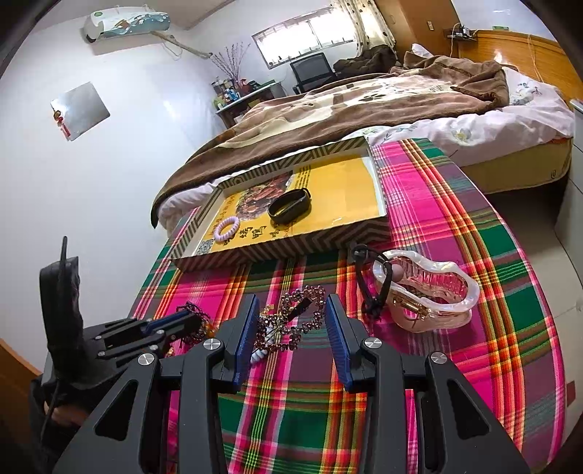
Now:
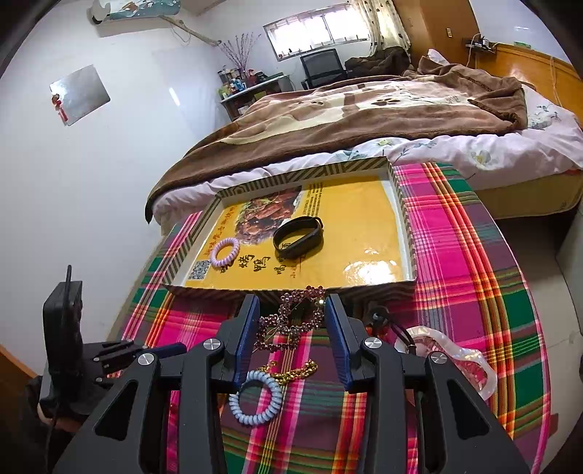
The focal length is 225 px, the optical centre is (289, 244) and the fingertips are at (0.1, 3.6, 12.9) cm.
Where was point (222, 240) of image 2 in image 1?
[224, 220]
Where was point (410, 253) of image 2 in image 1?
[383, 203]
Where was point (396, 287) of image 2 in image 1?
[370, 223]
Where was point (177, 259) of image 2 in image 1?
[184, 239]
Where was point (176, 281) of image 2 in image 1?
[183, 256]
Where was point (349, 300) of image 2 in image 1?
[333, 244]
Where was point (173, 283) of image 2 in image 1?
[181, 257]
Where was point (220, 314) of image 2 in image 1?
[223, 278]
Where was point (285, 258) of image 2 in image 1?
[279, 224]
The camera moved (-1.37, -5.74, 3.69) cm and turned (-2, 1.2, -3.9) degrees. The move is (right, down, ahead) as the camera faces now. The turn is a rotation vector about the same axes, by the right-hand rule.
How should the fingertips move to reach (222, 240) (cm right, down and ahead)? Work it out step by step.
In image 1: (224, 220)
Lens distortion: small
With the camera's turn undone = (224, 220) rotated by (2, -1.2, 3.9) degrees = (221, 207)
Parallax in y = 207 - 240 = -33 px
Pixels from centre = 207 - 244 = -37 px
Depth = (focal length * move down - pixels from centre * move ahead) / parallax = (225 * (-5.74) - (-37) * 3.69) / (-33) = (-1291.5 - (-136.53)) / (-33) = -1154.97 / (-33) = 35.0 cm
Right of the camera: about -10.8 cm
Down from the camera: about -0.6 cm
Offset = (right, down, depth) - fingertips = (-10.8, -0.6, 35.0) - (0.1, 3.6, 12.9) = (-10.9, -4.2, 22.1) cm
Is that point where the fingertips would close? no
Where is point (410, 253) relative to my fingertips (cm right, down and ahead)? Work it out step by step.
In image 1: (383, 203)
Lens distortion: too large to triangulate
Depth: about 19.7 cm
Right of the camera: about 11.8 cm
Down from the camera: about 0.9 cm
Offset = (right, down, depth) - fingertips = (11.8, 0.9, 19.7) - (0.1, 3.6, 12.9) = (11.7, -2.7, 6.8) cm
Is that point where the fingertips would close? no
